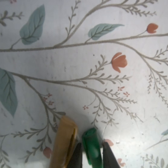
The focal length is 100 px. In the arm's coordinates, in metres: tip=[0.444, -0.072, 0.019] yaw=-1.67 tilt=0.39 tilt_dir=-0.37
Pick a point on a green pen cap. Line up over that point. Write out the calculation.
Green pen cap: at (92, 150)
Spot straight below the gripper: (91, 148)
Gap right in the picture ≈ 0.001 m
Gap up in the picture ≈ 0.003 m
Picture right, in the arm's axes = (cos(yaw), sin(yaw)) = (cos(-1.67), sin(-1.67)) = (-0.099, -0.995)
Picture up, in the arm's axes = (-sin(yaw), cos(yaw)) = (0.995, -0.099)
Move = gap right · picture right + gap up · picture up = 0.001 · (-0.099, -0.995) + 0.003 · (0.995, -0.099) = (0.003, -0.001) m
Target = tip + move = (0.444, -0.072) + (0.003, -0.001) = (0.447, -0.073) m
Distance to move = √(0.003² + (-0.001)²) = 0.003 m
Lined up to begin with (within 0.02 m)? 0.003 < 0.02, so yes
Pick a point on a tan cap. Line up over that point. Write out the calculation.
Tan cap: at (63, 146)
Spot straight below the gripper: (91, 148)
Gap right in the picture ≈ -0.024 m
Gap up in the picture ≈ 0.008 m
Picture right, in the arm's axes = (cos(yaw), sin(yaw)) = (cos(-1.67), sin(-1.67)) = (-0.099, -0.995)
Picture up, in the arm's axes = (-sin(yaw), cos(yaw)) = (0.995, -0.099)
Move = gap right · picture right + gap up · picture up = -0.024 · (-0.099, -0.995) + 0.008 · (0.995, -0.099) = (0.010, 0.023) m
Target = tip + move = (0.444, -0.072) + (0.010, 0.023) = (0.454, -0.049) m
Distance to move = √(0.010² + 0.023²) = 0.025 m
Lined up to begin with (within 0.02 m)? 0.025 ≥ 0.02, so no
